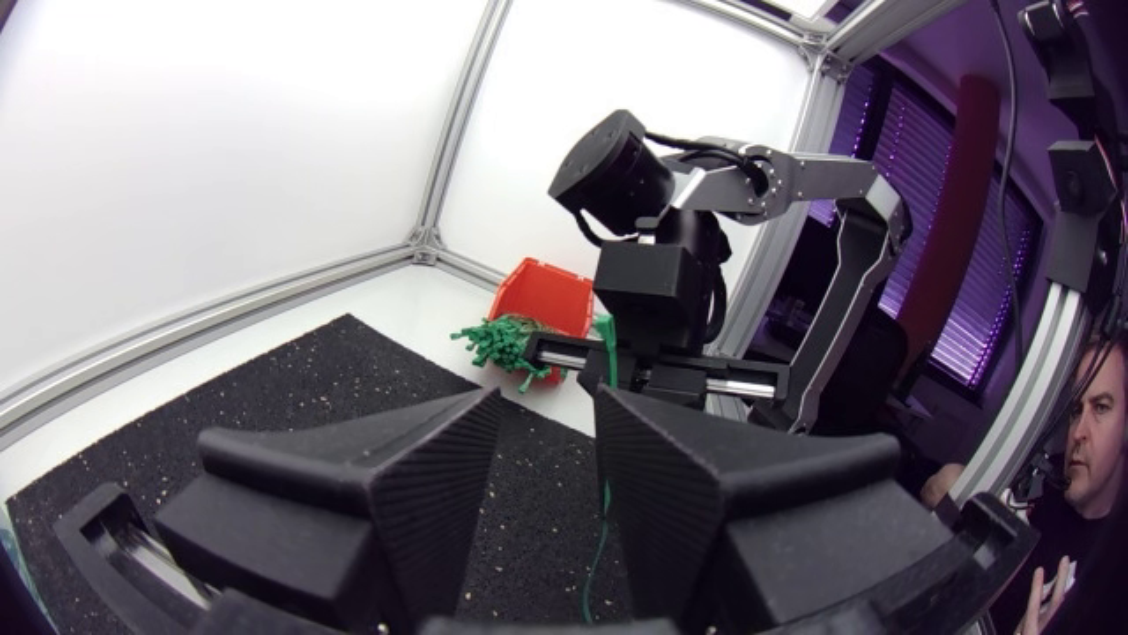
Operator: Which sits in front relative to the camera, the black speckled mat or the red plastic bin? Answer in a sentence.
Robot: Of the black speckled mat and the red plastic bin, the one in front from the camera's view is the black speckled mat.
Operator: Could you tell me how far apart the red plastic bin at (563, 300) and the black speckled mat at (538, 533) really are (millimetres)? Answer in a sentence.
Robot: The 3D distance between the red plastic bin at (563, 300) and the black speckled mat at (538, 533) comes to 479 millimeters.
